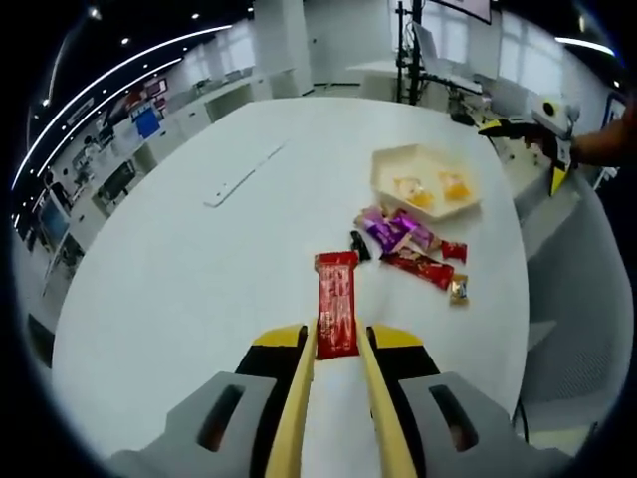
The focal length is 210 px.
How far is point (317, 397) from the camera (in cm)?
17.3
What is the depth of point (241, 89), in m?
2.211
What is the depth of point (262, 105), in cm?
88.0
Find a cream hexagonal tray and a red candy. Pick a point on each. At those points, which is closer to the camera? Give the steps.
Cream hexagonal tray: pixel (416, 161), depth: about 40.8 cm
Red candy: pixel (334, 266), depth: about 16.0 cm
Compare the depths: 16.0 < 40.8
Closer to the camera: red candy
